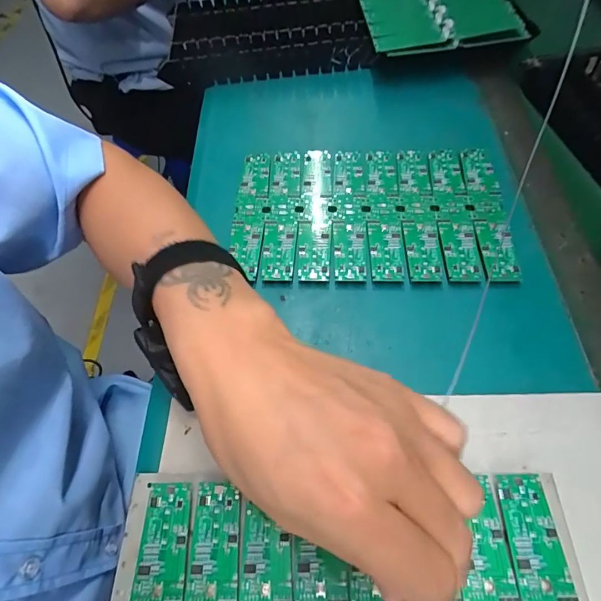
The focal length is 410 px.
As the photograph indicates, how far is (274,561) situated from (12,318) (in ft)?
0.71

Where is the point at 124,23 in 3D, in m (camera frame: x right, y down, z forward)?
(-0.298, -0.469, 0.699)

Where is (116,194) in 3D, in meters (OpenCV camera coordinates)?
(-0.123, -0.071, 0.276)

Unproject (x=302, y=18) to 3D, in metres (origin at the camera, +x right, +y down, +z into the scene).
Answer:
(0.003, -0.335, 0.490)

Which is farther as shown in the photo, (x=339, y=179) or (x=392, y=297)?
(x=339, y=179)

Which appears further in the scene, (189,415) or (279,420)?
(189,415)

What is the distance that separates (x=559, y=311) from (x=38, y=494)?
0.39 m

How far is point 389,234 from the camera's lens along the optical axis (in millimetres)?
343

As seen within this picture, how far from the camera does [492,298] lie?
1.024 feet

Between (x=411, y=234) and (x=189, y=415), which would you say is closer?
(x=189, y=415)

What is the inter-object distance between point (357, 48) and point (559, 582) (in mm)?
498

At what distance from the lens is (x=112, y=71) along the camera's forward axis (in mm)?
745

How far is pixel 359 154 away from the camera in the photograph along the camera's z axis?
393 mm

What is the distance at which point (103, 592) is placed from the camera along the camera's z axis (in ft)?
1.09

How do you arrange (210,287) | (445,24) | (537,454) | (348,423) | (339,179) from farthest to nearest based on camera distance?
(445,24), (339,179), (537,454), (210,287), (348,423)

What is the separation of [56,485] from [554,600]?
31.3 cm

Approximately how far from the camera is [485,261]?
12.67 inches

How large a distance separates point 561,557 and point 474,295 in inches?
6.72

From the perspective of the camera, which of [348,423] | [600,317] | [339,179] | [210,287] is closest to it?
[348,423]

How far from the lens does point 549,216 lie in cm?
34.8

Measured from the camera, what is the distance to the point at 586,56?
0.43 m

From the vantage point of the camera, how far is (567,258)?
32.9 centimetres

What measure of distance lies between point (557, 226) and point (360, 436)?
29.0cm
